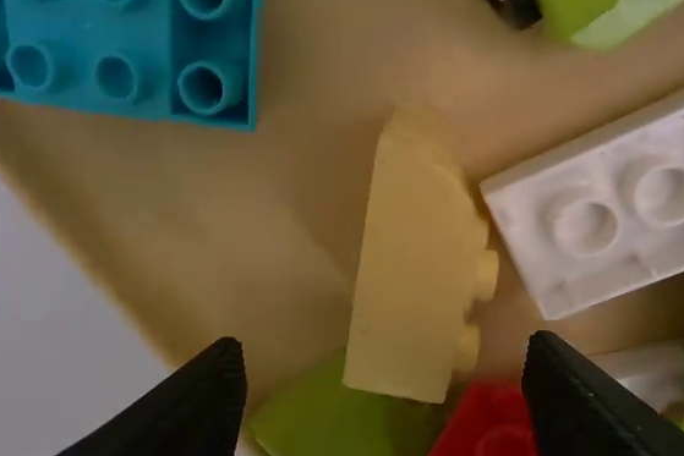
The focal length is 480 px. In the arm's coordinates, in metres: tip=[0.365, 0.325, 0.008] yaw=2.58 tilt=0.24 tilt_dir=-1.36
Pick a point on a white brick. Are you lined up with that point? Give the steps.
White brick: pixel (630, 183)
Spot straight below the gripper: (386, 361)
Gap right in the image: about 0.046 m
Gap up in the image: about 0.034 m
Image right, in the arm's axes = (cos(yaw), sin(yaw)) = (cos(2.58), sin(2.58)) = (-0.846, 0.533)
Image up, in the arm's axes = (-sin(yaw), cos(yaw)) = (-0.533, -0.846)
Move = gap right * image right + gap up * image up = 0.046 * (-0.846, 0.533) + 0.034 * (-0.533, -0.846) = (-0.057, -0.004) m
Target = tip + move = (0.365, 0.325) + (-0.057, -0.004) = (0.308, 0.321) m
Length of the move = sqrt((-0.057)^2 + (-0.004)^2) = 0.057 m
Lined up (within 0.02 m)? 0.057 >= 0.02, so no
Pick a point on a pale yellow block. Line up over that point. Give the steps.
Pale yellow block: pixel (410, 269)
Spot straight below the gripper: (386, 361)
Gap right in the image: about 0.005 m
Gap up in the image: about 0.023 m
Image right, in the arm's axes = (cos(yaw), sin(yaw)) = (cos(2.58), sin(2.58)) = (-0.846, 0.533)
Image up, in the arm's axes = (-sin(yaw), cos(yaw)) = (-0.533, -0.846)
Move = gap right * image right + gap up * image up = 0.005 * (-0.846, 0.533) + 0.023 * (-0.533, -0.846) = (-0.016, -0.017) m
Target = tip + move = (0.365, 0.325) + (-0.016, -0.017) = (0.349, 0.308) m
Length of the move = sqrt((-0.016)^2 + (-0.017)^2) = 0.023 m
Already lined up (within 0.02 m)? 0.023 >= 0.02, so no
